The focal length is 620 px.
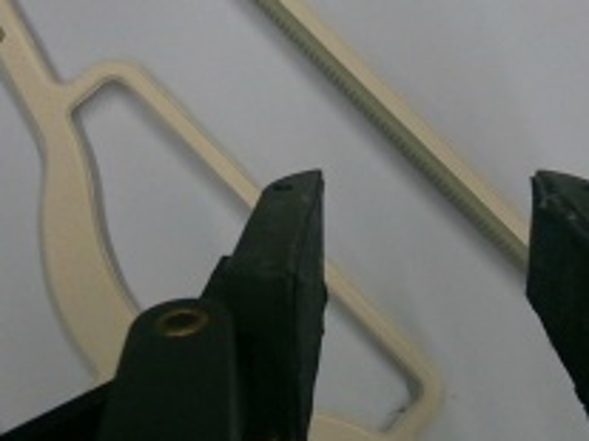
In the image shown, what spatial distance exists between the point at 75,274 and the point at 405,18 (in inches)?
5.68

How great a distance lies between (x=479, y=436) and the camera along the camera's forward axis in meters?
0.20

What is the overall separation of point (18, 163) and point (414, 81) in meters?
0.14

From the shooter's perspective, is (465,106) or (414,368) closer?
(414,368)

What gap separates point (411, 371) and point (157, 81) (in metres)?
0.13

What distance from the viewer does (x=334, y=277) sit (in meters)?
0.20

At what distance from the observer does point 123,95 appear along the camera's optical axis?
0.21 m

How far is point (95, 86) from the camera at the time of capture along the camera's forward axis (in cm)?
21.2

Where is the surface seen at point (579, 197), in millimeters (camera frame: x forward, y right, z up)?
(86, 42, 3)

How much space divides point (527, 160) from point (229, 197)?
10.9 cm

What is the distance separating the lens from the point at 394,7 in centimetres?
22.7

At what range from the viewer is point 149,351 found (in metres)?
0.07

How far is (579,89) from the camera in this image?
22.6cm

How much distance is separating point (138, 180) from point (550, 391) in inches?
6.08

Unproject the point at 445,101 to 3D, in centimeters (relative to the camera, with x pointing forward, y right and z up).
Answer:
(22.1, 5.6, 4.4)

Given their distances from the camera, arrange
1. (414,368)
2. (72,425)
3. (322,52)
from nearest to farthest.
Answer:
(72,425) → (414,368) → (322,52)

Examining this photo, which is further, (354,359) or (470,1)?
(470,1)

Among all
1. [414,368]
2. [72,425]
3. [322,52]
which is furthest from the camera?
[322,52]

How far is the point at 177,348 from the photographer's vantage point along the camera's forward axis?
68 millimetres

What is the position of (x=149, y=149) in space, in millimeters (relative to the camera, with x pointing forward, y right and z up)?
(210, -47, 24)

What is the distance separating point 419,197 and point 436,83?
44 millimetres

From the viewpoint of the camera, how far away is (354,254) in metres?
0.21

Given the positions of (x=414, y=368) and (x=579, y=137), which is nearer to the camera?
(x=414, y=368)
